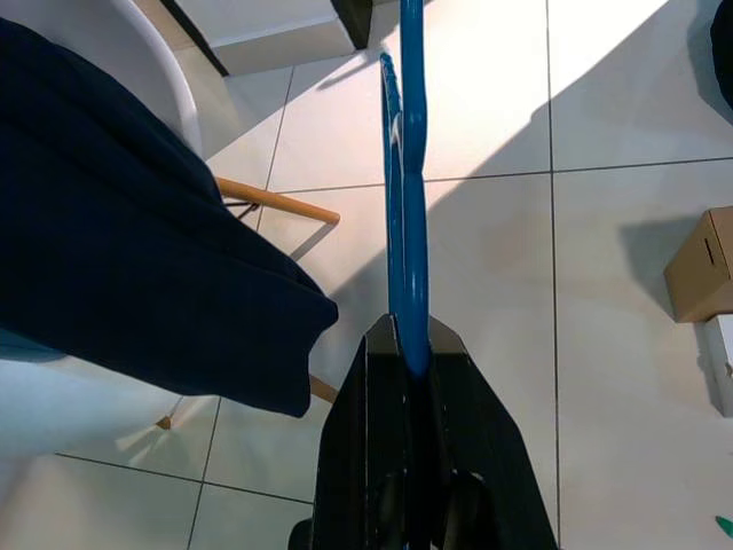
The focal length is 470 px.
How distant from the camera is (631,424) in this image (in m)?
0.63

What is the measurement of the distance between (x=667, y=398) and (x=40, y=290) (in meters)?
0.71

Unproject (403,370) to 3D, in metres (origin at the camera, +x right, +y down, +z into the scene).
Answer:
(0.007, 0.017, 0.078)

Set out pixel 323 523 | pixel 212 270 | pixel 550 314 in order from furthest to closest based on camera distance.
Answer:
pixel 550 314, pixel 212 270, pixel 323 523

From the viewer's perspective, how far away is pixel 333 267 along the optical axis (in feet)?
2.95

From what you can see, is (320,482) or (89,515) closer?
(320,482)

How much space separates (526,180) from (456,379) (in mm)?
813

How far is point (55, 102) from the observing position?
305 millimetres

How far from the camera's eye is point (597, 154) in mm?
800

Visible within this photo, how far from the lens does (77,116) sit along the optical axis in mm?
313

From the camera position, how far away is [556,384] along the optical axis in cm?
68.0

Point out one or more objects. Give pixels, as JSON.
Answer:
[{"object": "blue hanger", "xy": [404, 172]}]

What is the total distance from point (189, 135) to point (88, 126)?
15.7 cm

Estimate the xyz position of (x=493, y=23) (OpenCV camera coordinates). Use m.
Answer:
(0.271, -0.504, 0.972)

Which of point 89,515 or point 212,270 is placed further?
point 89,515

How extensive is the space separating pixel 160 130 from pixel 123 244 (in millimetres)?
110

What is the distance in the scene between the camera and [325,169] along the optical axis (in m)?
1.00

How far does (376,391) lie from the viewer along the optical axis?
0.07 m
